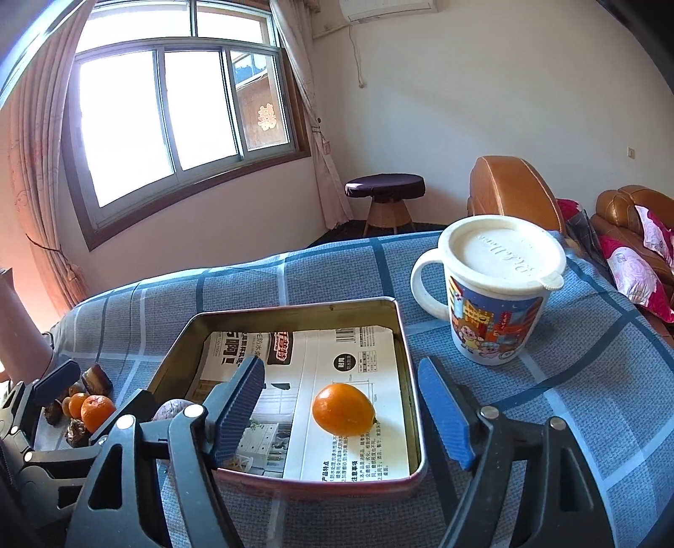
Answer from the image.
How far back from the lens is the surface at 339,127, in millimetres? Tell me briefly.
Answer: The estimated depth of the surface at 339,127 from the camera is 2066 millimetres.
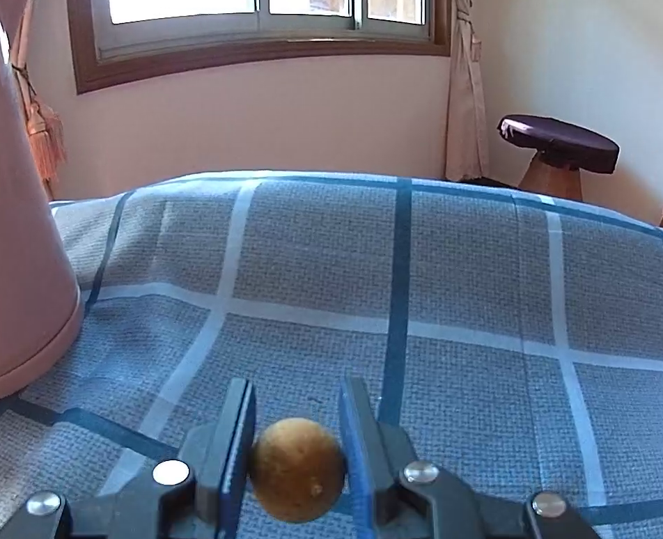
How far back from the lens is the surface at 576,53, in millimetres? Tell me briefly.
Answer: The estimated depth of the surface at 576,53 from the camera is 1826 millimetres.
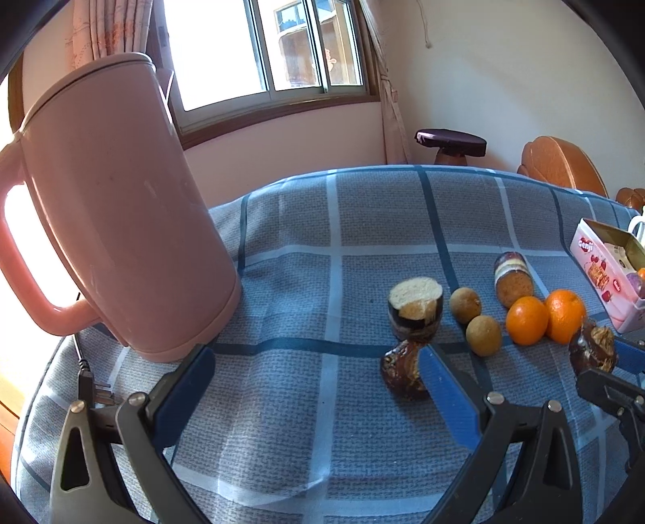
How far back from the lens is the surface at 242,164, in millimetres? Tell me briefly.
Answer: The estimated depth of the surface at 242,164 from the camera is 996 millimetres.
